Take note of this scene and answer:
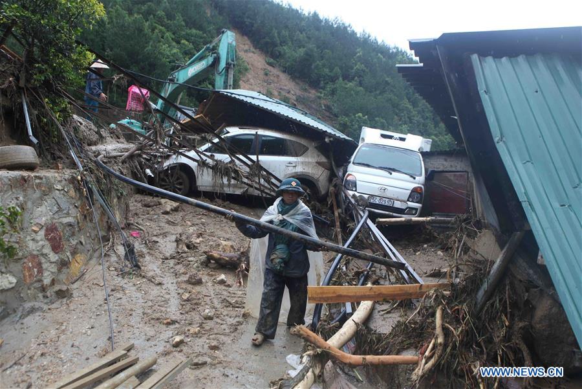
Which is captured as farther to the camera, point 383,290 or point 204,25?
point 204,25

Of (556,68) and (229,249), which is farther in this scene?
(229,249)

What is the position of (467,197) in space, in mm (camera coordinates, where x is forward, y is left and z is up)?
(8586, -3516, -65)

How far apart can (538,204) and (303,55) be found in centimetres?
2709

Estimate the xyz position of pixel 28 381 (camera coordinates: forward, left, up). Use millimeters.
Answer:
(3283, 2000, -1426)

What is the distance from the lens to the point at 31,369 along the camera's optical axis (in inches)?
134

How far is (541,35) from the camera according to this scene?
326 cm

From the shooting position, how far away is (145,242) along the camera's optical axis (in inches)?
237

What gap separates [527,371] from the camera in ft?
10.7

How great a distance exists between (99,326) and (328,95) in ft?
79.9

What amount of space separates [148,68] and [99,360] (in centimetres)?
1470

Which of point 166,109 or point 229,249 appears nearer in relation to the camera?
point 229,249

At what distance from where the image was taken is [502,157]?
117 inches

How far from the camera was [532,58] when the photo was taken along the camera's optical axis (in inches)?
132

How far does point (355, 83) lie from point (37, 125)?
987 inches

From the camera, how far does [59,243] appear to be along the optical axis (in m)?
4.46

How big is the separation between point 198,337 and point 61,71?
3.52 m

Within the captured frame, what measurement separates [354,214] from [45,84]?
17.7 ft

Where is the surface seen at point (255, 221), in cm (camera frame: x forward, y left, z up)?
(388, 32, -25)

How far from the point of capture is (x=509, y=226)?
12.0 ft

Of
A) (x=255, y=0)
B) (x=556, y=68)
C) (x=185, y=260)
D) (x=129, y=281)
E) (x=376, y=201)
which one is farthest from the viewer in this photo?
(x=255, y=0)

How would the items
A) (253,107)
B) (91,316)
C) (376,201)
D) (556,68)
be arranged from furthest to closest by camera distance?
(253,107) → (376,201) → (91,316) → (556,68)

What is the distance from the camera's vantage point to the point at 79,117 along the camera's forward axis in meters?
7.61
